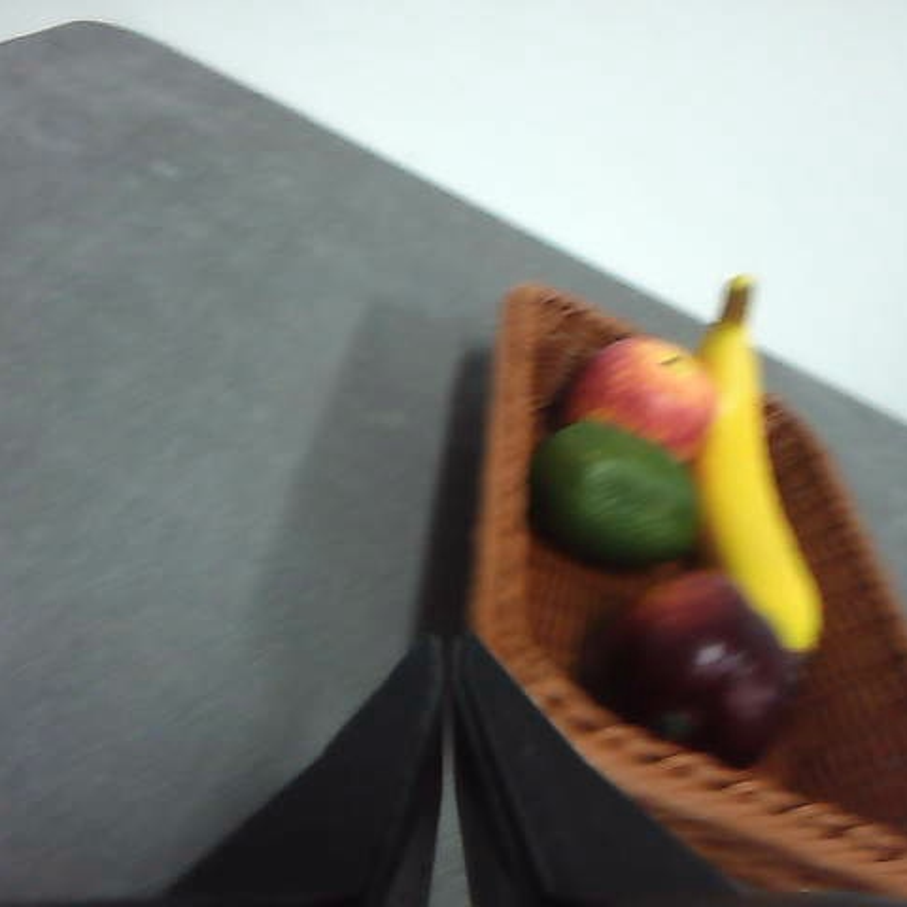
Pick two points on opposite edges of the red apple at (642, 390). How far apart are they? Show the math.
Physical size ≈ 6.2 cm
Endpoints: (585, 371), (712, 414)
Apparent size = √((712 - 585)² + (414 - 371)²) = 134 px
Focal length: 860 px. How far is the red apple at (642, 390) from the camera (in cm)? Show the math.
Depth = focal length × physical size / apparent size = 860 × 6.2 / 134 = 39.8 cm
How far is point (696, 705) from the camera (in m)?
0.285
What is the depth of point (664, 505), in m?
0.352
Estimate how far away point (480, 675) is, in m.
0.106
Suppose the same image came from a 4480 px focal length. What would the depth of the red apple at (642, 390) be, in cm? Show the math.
Depth = focal length × physical size / apparent size = 4480 × 6.2 / 134 = 207.3 cm
